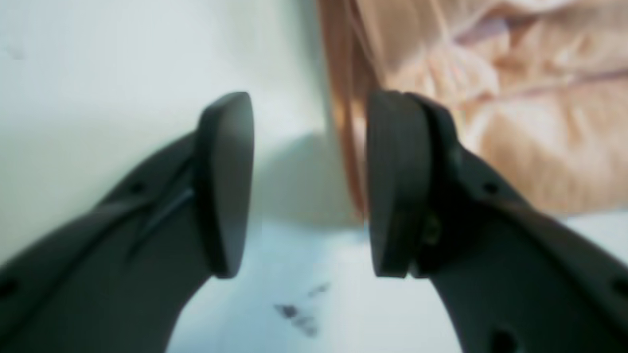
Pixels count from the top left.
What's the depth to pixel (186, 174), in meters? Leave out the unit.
0.087
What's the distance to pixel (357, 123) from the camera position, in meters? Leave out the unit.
0.145
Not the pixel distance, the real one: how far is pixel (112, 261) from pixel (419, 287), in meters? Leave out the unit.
0.107
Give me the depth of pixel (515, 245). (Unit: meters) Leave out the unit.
0.070
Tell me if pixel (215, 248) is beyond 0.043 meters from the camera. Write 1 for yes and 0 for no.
1
